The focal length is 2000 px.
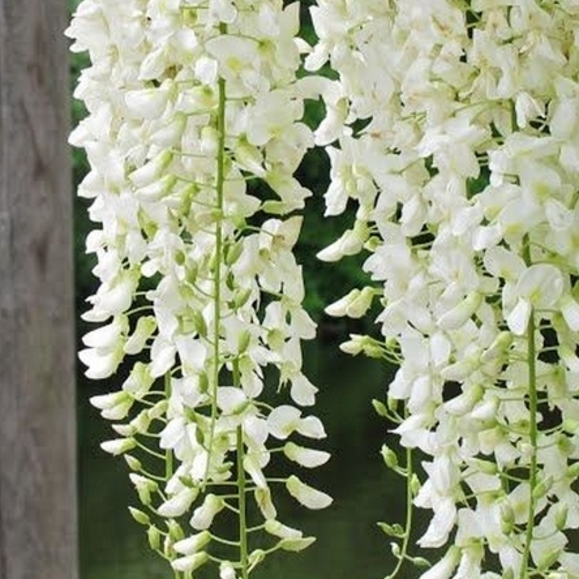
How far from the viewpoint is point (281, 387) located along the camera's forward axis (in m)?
1.10

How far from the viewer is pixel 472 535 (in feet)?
3.21

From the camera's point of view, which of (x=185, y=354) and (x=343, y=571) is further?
(x=343, y=571)

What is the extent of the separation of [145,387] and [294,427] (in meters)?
0.09

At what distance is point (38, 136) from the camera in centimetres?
319

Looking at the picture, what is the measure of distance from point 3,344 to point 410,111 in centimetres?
232

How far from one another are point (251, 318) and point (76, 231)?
48.7 ft

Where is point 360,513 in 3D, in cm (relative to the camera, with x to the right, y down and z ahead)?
(45, 142, 1266)

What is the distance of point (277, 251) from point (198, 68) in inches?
5.3

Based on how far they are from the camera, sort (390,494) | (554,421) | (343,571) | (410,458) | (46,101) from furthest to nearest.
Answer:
(390,494)
(343,571)
(46,101)
(554,421)
(410,458)

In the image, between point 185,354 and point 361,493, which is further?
point 361,493

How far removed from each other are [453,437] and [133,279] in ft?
0.74

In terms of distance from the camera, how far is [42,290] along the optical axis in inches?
127

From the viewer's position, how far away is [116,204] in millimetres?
1067

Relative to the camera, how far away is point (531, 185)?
35.0 inches

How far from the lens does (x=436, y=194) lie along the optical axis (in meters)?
0.94

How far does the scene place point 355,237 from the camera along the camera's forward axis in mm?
1069

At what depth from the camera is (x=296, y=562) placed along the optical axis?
38.2 ft

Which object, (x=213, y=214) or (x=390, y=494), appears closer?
(x=213, y=214)

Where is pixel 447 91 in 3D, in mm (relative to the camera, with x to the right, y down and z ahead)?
(75, -93, 939)

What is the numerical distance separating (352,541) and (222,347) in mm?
10952

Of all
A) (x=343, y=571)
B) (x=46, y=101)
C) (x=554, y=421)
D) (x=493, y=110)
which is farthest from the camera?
(x=343, y=571)

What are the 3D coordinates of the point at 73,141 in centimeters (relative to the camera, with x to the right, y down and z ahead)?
(-11, -8, 107)
